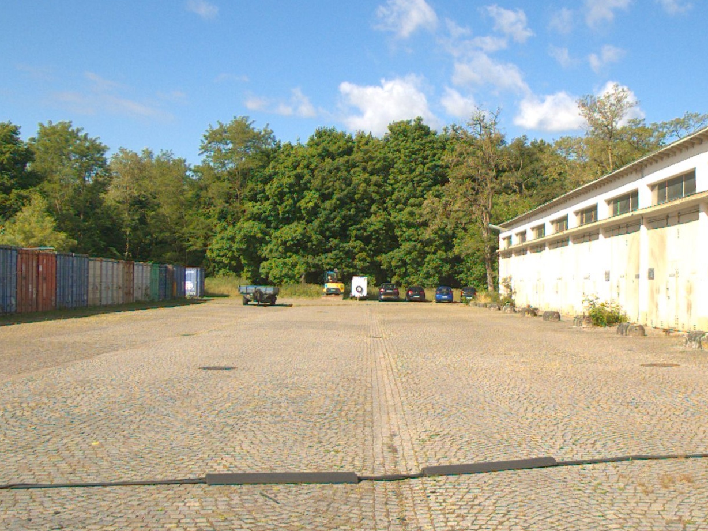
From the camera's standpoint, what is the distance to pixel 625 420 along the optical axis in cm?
1031

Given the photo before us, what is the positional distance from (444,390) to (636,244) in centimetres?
2248

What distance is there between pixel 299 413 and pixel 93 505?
181 inches

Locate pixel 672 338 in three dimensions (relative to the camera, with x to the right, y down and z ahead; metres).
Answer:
(8.86, 1.92, 25.43)

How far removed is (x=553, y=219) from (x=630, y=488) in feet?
143

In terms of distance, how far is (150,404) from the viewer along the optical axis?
11669mm

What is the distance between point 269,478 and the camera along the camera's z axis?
23.8 feet

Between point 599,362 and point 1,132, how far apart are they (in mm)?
70926

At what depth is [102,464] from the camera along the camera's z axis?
777 cm

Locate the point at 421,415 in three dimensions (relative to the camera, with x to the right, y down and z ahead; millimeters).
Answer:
(801, 1709, 11039)

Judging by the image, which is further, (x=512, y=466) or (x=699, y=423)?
(x=699, y=423)

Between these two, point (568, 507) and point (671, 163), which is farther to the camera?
point (671, 163)

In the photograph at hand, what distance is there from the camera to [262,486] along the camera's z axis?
7.11 metres

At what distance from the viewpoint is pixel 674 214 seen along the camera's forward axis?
30.1m

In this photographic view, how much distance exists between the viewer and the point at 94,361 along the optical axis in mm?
18251

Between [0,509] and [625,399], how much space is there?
8.24 meters

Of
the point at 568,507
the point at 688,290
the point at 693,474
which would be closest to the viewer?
the point at 568,507

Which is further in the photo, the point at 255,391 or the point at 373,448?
the point at 255,391

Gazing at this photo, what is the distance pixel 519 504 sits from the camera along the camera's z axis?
6.61 meters

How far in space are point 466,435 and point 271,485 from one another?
3040mm

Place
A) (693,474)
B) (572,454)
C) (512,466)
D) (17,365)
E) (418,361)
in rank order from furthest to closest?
1. (418,361)
2. (17,365)
3. (572,454)
4. (512,466)
5. (693,474)

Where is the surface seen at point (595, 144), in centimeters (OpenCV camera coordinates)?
(1957, -937, 7475)

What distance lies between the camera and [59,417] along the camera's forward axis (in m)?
10.3
